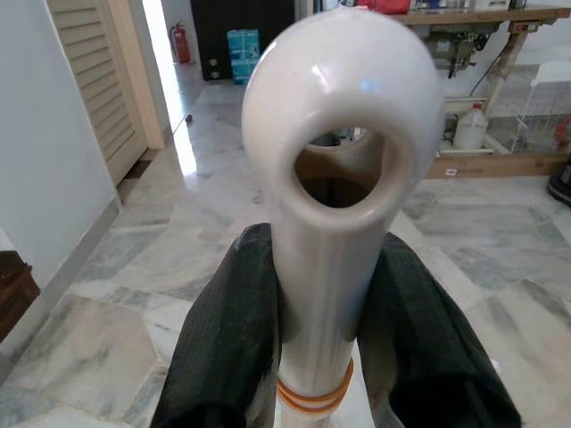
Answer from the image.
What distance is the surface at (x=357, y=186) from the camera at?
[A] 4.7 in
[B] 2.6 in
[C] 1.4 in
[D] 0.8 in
[B] 2.6 in

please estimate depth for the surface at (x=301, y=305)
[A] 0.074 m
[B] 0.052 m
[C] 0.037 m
[A] 0.074 m

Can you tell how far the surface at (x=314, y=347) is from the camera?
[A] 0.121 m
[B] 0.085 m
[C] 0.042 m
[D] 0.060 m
[B] 0.085 m

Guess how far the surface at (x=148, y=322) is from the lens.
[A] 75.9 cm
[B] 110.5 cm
[B] 110.5 cm

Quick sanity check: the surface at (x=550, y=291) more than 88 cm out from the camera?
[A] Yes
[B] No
[A] Yes

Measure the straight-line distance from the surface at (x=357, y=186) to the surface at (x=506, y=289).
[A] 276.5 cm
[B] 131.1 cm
[B] 131.1 cm

